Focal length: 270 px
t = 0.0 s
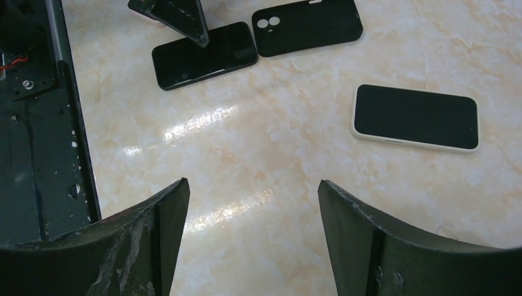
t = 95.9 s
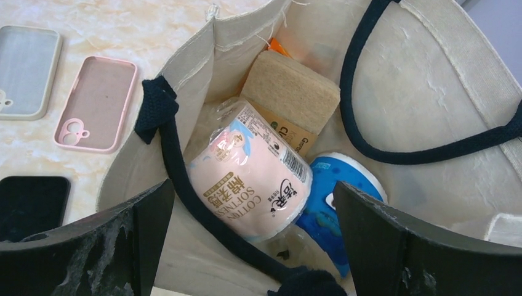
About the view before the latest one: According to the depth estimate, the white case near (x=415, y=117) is 13 in from the camera.
